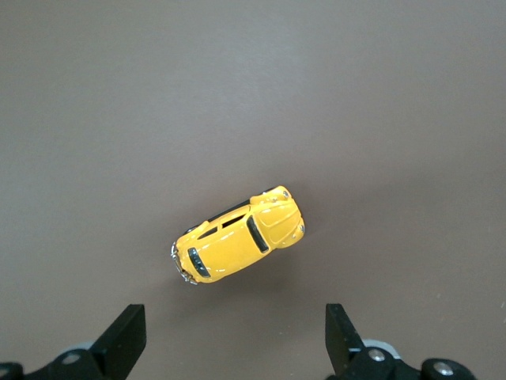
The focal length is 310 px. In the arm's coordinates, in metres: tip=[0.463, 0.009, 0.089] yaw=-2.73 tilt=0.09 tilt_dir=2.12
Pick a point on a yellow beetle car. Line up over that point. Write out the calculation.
Yellow beetle car: at (217, 248)
Where the gripper would land: (240, 261)
Offset right in the image: about -0.018 m
Offset up in the image: about 0.010 m
Image right, in the arm's axes = (cos(yaw), sin(yaw)) = (cos(-2.73), sin(-2.73)) = (-0.916, -0.400)
Image up, in the arm's axes = (-sin(yaw), cos(yaw)) = (0.400, -0.916)
Move = offset right * image right + offset up * image up = -0.018 * (-0.916, -0.400) + 0.010 * (0.400, -0.916) = (0.020, -0.002) m
New position = tip + move = (0.463, 0.009) + (0.020, -0.002) = (0.483, 0.007) m
Distance to move = sqrt(0.020^2 + (-0.002)^2) = 0.02010 m
Lined up to begin with (within 0.02 m)? 0.02010 >= 0.02, so no
